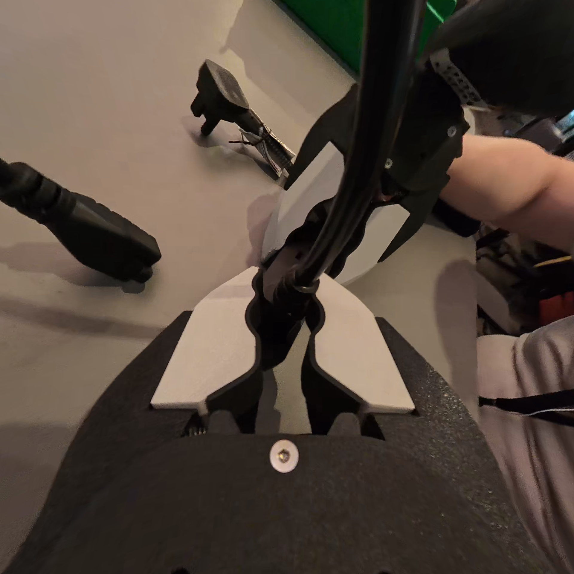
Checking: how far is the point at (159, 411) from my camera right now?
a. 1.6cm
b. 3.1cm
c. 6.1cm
c
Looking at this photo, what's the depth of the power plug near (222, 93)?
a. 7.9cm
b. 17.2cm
b
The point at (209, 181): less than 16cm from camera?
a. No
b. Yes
a
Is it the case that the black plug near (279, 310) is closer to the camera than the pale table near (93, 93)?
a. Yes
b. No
a
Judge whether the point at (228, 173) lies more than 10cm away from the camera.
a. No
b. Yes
b
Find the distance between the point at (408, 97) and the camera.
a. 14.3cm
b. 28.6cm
a
